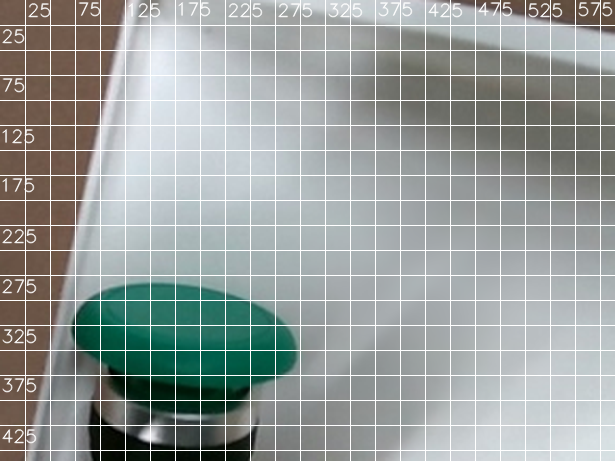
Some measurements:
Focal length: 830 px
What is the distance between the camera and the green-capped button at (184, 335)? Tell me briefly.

Depth: 12.9 cm.

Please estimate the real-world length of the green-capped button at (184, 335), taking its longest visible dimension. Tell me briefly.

3.6 cm.

